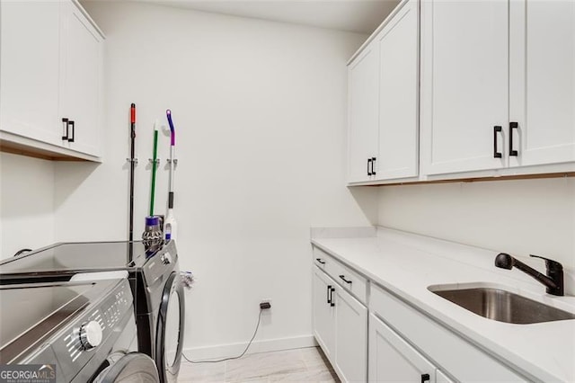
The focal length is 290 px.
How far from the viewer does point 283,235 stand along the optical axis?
229cm

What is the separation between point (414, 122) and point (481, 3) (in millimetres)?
543

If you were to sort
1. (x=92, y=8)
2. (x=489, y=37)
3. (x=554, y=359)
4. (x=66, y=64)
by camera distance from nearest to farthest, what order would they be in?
(x=554, y=359) → (x=489, y=37) → (x=66, y=64) → (x=92, y=8)

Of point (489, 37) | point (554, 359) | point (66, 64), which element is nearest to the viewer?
point (554, 359)

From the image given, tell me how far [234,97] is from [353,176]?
110 cm

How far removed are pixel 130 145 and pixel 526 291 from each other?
2.34m

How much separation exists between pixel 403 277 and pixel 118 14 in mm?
2464

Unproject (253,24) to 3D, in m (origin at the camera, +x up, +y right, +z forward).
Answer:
(1.29, -0.26, 2.23)

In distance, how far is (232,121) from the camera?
2.20 m

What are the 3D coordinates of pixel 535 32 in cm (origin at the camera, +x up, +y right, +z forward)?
(51, 80, 93)

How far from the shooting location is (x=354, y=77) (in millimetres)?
2242

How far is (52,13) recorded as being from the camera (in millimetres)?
1423

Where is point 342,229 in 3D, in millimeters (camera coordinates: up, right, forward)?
(-313, 454, 2365)

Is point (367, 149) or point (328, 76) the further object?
point (328, 76)

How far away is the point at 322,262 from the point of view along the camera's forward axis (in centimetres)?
209

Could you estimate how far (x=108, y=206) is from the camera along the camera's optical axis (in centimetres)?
201

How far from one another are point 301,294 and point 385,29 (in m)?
1.97

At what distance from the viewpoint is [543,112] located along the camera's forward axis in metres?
0.91

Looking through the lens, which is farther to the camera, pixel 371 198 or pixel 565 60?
pixel 371 198

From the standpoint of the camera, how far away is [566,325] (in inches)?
33.0

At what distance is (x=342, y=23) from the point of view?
7.52 feet

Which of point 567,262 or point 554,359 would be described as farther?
point 567,262

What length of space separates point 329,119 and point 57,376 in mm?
2200
